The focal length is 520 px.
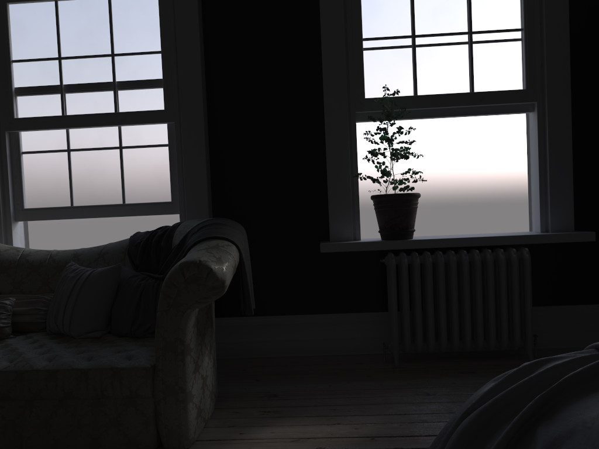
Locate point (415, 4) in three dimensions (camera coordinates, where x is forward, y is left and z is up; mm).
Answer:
(3951, -885, 1757)

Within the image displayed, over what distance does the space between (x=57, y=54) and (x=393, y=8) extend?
2.65m

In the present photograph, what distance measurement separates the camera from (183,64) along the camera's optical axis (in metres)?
4.00

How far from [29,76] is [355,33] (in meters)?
2.59

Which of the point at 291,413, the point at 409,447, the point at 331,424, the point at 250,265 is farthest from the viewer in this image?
the point at 250,265

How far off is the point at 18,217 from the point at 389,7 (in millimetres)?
3372

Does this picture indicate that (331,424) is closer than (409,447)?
No

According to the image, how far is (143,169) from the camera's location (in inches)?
164

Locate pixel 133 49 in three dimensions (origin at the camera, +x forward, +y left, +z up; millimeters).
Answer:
(4072, 1306, 1452)

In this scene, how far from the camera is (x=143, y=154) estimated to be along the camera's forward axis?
4155 mm

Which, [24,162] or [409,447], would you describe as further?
[24,162]

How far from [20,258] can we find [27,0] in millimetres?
2067

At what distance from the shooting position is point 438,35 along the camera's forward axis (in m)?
3.95

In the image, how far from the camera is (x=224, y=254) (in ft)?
8.74

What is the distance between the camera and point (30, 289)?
354cm

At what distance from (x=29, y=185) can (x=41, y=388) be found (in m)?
2.21

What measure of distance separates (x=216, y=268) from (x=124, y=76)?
7.63ft

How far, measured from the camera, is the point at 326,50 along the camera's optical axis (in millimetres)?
3941

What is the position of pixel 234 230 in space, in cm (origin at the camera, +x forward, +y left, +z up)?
(300, 37, 2)

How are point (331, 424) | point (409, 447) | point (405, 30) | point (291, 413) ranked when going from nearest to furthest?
point (409, 447), point (331, 424), point (291, 413), point (405, 30)

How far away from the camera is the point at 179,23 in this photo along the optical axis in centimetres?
399

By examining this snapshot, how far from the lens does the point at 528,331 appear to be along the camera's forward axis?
3.72m
